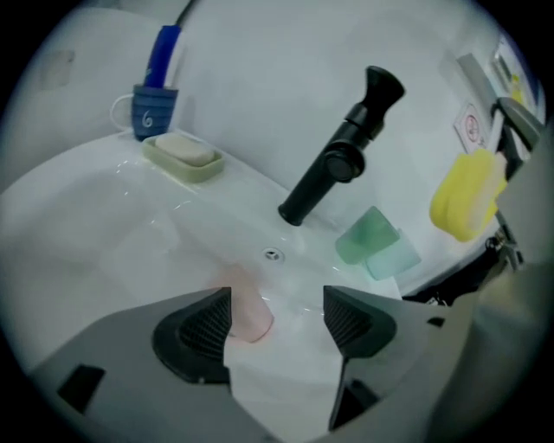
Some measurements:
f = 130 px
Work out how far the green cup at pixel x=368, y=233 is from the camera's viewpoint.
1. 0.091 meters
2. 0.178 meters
2
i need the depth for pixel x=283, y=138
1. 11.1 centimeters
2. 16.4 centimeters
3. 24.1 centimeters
3
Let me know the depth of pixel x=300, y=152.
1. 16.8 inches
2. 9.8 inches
2
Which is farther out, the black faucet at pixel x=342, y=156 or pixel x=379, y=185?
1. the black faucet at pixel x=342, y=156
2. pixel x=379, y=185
2
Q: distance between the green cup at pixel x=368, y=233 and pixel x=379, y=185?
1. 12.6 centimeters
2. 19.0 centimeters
1
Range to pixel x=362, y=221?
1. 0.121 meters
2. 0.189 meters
2
